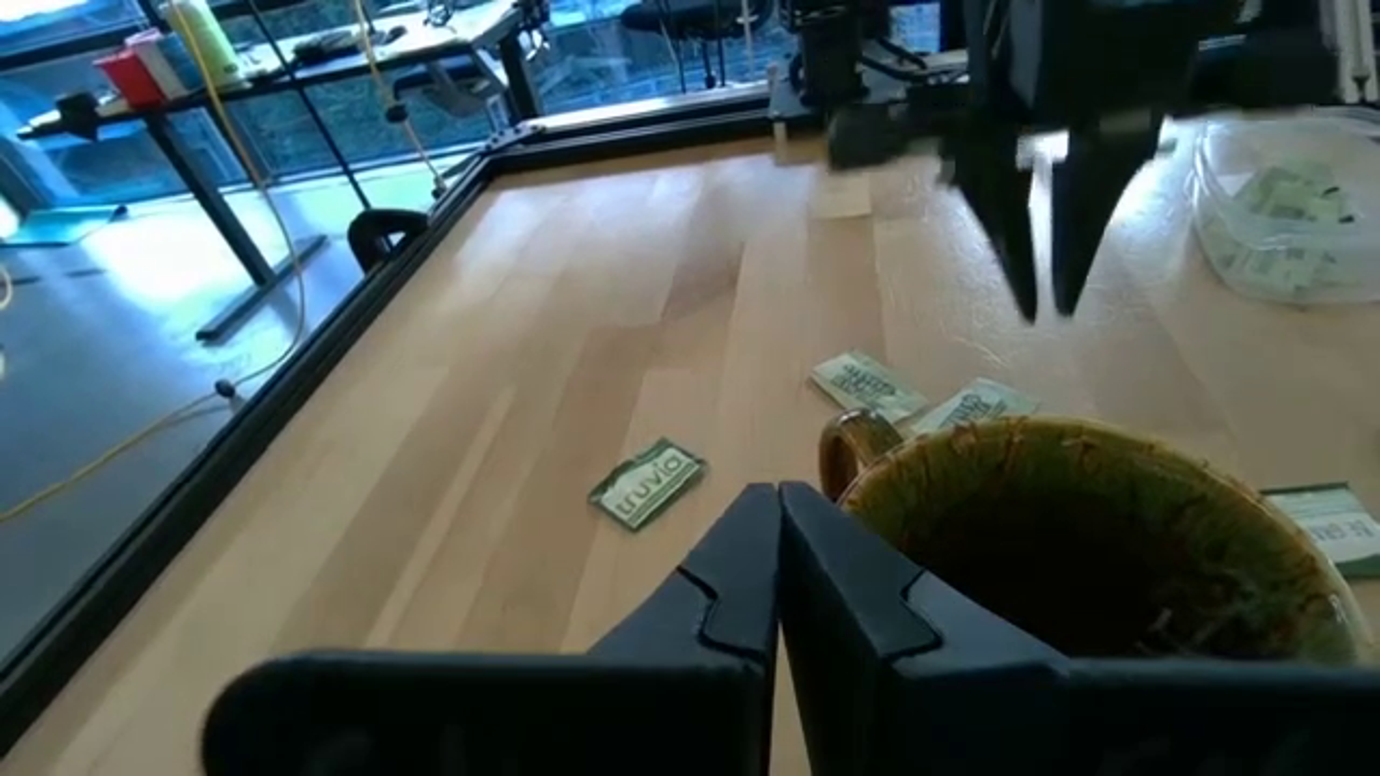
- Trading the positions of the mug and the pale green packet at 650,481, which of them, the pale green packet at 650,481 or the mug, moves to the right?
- The pale green packet.
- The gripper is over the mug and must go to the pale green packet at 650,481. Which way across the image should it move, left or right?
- Left.
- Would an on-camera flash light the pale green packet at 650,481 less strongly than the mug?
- Yes.
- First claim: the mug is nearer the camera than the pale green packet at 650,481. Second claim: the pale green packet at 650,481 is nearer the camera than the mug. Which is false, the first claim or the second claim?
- The second claim.
